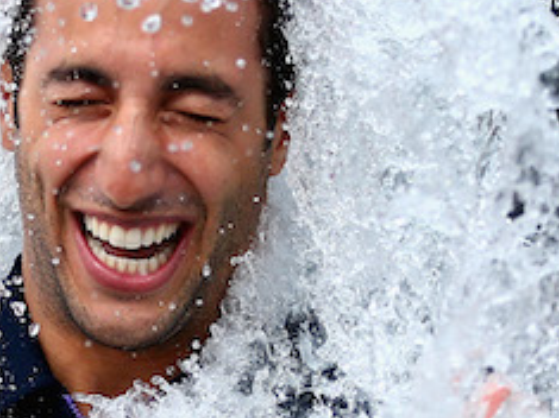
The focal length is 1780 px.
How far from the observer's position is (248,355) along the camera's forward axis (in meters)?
2.29

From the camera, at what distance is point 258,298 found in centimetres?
230

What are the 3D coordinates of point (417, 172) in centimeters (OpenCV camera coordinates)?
(18, -5, 230)

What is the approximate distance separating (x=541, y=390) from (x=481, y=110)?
34 centimetres

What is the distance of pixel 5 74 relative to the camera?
2.34 metres

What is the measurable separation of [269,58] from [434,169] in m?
0.26

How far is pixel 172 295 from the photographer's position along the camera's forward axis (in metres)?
2.20

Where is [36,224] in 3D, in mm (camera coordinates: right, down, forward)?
(-305, 19, 2228)

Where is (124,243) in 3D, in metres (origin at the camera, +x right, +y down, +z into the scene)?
(-0.19, 0.04, 2.18)

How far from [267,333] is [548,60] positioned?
1.76ft

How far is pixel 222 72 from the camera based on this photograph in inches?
86.8

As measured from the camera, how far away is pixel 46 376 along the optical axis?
88.1 inches

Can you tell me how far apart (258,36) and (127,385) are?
0.48m

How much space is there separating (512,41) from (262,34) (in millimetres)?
372

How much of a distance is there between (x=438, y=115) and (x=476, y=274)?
33 cm

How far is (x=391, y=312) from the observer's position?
7.24 feet

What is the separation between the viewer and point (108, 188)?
84.3 inches

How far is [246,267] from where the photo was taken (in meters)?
2.30
